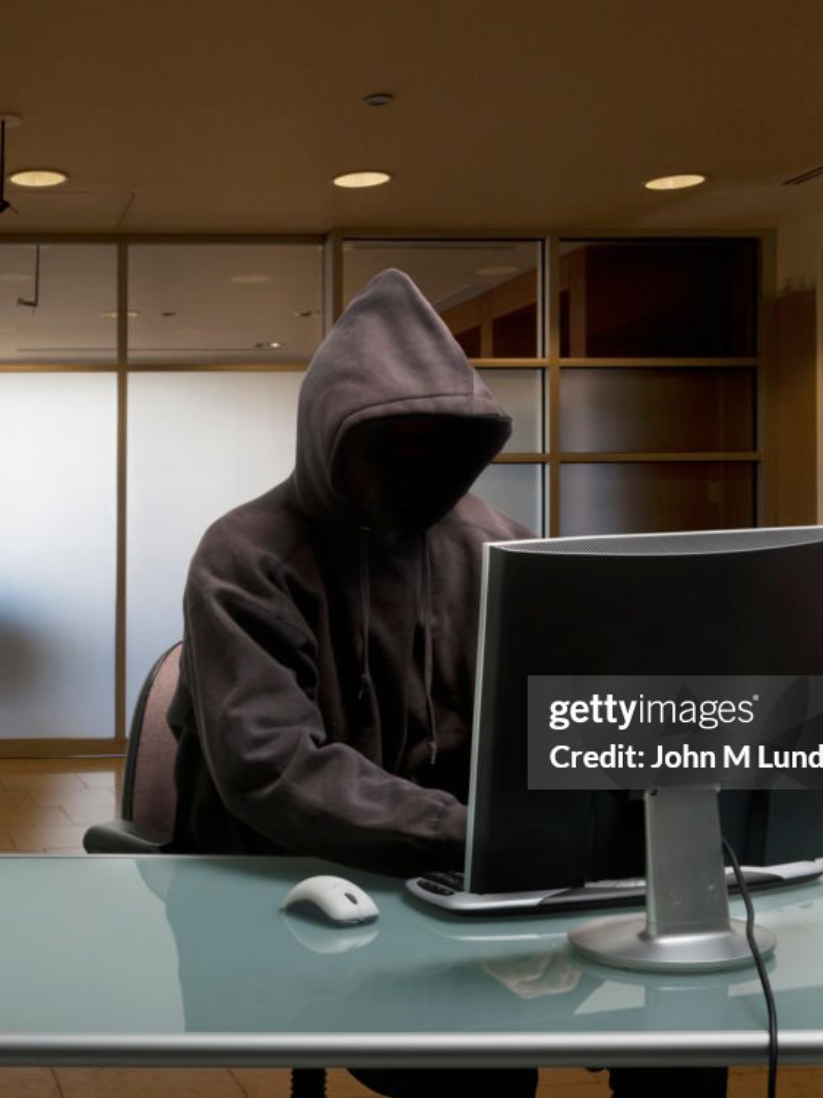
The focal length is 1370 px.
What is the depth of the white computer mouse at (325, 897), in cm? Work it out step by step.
Edge pixels: (289, 889), (378, 917)
Real size ≈ 10.0 cm
Size in the image = √((378 − 289)² + (917 − 889)²) = 93 px
Distance from the camera = focal length × real size / size in the image = 1370 × 10.0 / 93 = 147.3 cm
